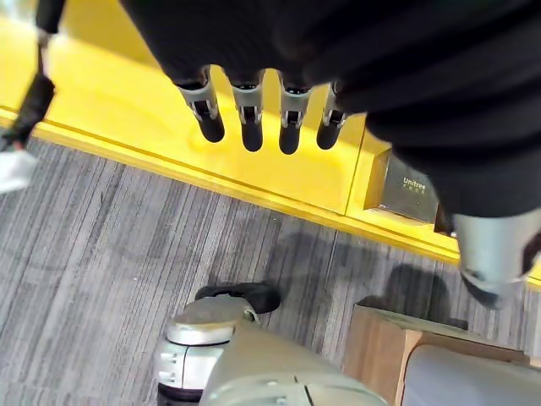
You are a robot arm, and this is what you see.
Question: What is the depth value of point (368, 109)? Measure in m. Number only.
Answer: 0.062

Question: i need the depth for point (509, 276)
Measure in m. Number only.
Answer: 0.081

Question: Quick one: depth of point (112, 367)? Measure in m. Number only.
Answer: 0.519

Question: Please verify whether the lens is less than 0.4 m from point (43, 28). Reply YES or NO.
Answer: YES

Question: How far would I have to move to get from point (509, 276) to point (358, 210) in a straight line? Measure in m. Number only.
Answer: 0.359

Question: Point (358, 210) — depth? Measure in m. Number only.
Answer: 0.434

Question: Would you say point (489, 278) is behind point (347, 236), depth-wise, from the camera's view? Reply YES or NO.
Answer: NO

